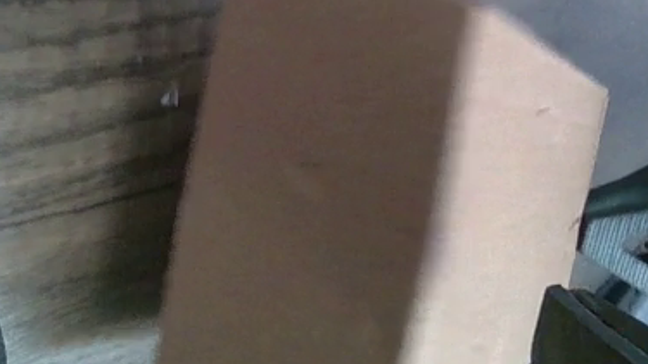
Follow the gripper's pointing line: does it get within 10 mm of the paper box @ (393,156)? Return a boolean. False
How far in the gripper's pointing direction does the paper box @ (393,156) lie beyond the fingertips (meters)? 0.016 m
